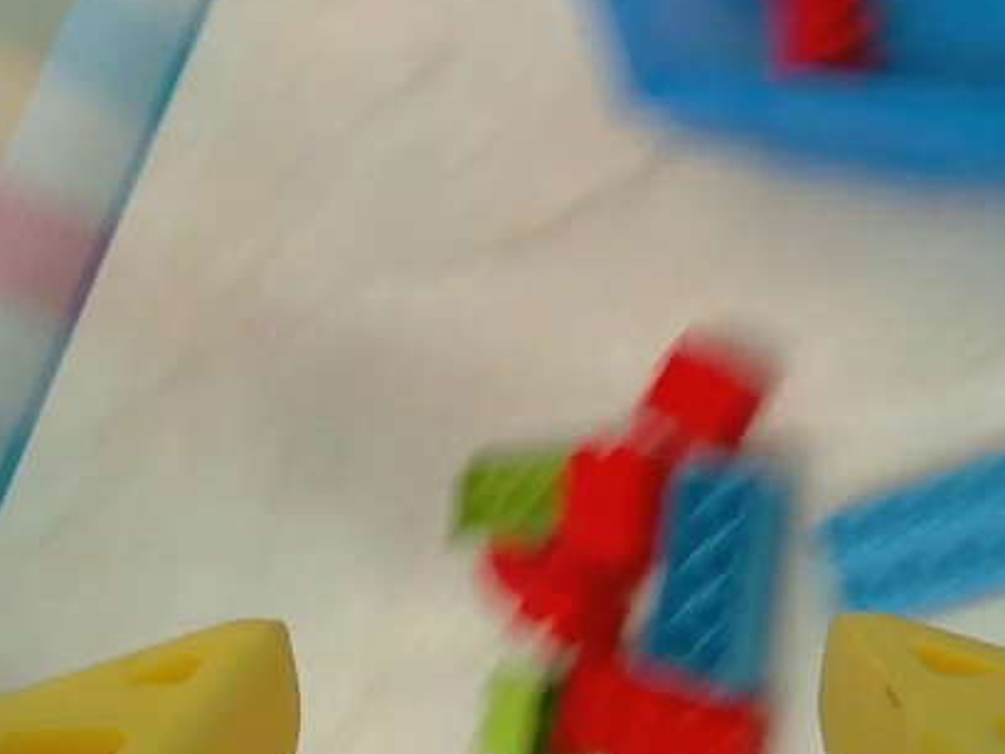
[request] Is a gripper opening of 3 inches wide enough to fit around the eight-stud blue brick near (x=708, y=632)?
[a] No [b] Yes
[reply] [b] Yes
[request] Without touching the camera, which way should the eight-stud blue brick near (x=708, y=632) be moved sideways so that it's centred horizontally in the frame?
[a] right [b] left
[reply] [b] left
